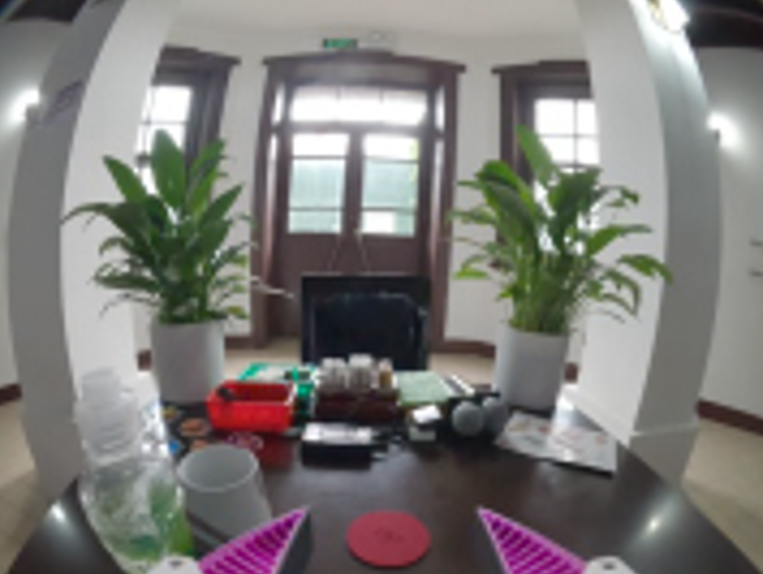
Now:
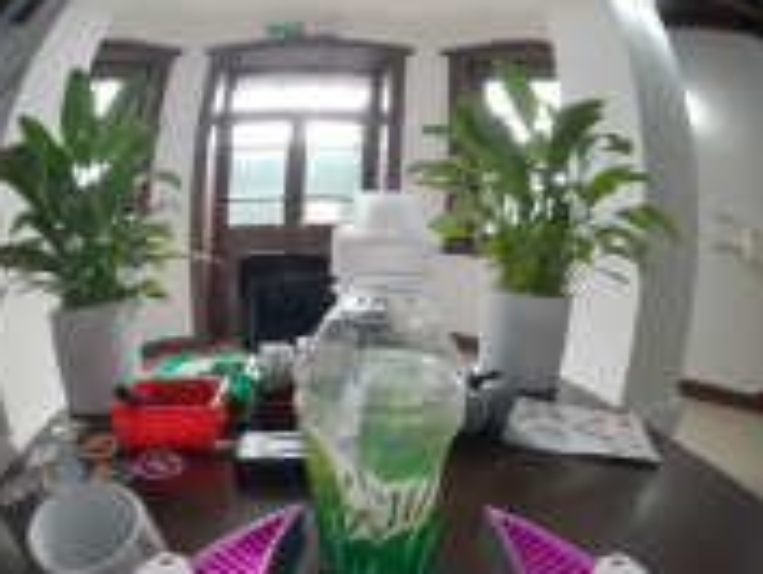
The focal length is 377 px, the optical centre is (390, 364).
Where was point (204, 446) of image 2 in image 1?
[278, 431]
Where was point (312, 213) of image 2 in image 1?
[369, 223]
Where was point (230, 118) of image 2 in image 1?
[290, 128]
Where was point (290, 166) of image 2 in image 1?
[348, 177]
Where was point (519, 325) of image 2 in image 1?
[524, 357]
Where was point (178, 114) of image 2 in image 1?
[238, 122]
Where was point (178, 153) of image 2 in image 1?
[240, 160]
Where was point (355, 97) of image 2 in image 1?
[411, 111]
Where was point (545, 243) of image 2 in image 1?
[549, 289]
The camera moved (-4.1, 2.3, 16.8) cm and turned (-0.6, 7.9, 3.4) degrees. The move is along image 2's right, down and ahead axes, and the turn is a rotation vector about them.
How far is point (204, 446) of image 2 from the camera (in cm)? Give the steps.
Match in image 1: (278, 431)
Lens distortion: too large to triangulate
Depth ≈ 37.3 cm
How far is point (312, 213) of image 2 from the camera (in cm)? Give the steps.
Match in image 1: (369, 223)
Lens distortion: too large to triangulate
Depth ≈ 334.9 cm
